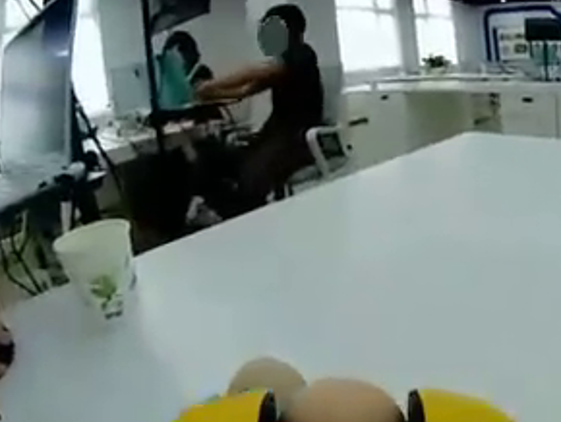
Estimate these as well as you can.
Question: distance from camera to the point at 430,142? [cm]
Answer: 317.1 cm

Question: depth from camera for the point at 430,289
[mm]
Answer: 321 mm

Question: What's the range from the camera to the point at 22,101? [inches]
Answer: 21.7 in

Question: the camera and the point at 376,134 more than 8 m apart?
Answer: no

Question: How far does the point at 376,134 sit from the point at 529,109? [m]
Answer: 1.326 m

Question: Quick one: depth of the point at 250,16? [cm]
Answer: 430.6 cm

